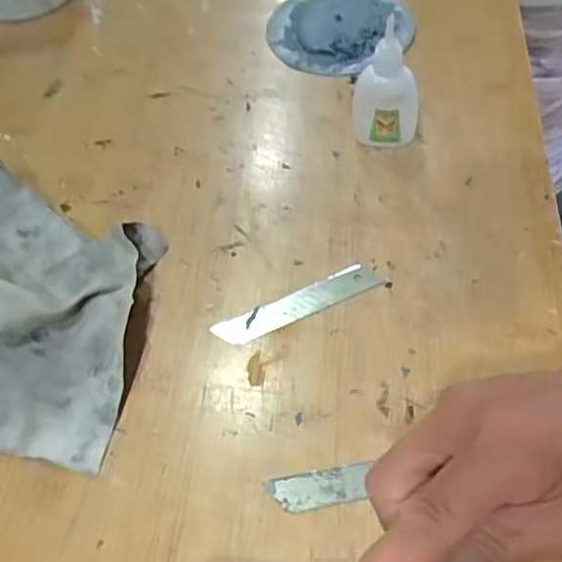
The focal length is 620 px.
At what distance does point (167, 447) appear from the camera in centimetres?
32.3

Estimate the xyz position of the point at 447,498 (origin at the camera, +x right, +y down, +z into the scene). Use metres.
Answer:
(0.052, 0.068, 0.190)

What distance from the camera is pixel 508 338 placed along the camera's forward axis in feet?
1.115

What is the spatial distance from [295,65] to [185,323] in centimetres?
24.1

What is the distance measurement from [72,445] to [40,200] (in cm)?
17.8

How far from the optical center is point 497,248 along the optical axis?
37.7 cm

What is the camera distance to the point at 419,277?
1.210ft

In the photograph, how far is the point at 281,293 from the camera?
1.218 ft

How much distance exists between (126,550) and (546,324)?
0.252 meters

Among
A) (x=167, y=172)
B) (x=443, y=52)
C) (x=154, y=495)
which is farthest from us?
(x=443, y=52)

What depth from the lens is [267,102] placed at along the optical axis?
465mm

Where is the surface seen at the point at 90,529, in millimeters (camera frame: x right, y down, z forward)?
(-93, 122, 304)

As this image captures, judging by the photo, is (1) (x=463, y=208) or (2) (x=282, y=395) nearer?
(2) (x=282, y=395)

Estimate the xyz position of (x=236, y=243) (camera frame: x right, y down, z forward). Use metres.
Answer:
(-0.028, -0.023, 0.396)

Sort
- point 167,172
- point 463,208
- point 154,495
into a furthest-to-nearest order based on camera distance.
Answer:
1. point 167,172
2. point 463,208
3. point 154,495

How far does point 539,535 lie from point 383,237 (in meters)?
0.219

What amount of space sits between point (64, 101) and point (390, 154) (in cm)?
25.6

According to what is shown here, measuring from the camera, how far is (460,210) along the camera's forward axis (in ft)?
1.296

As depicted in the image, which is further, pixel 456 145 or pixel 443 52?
pixel 443 52

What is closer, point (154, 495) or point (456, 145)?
point (154, 495)

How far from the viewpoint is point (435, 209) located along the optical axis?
0.398 metres

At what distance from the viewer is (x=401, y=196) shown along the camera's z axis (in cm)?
40.7

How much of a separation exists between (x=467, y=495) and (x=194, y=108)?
1.210ft
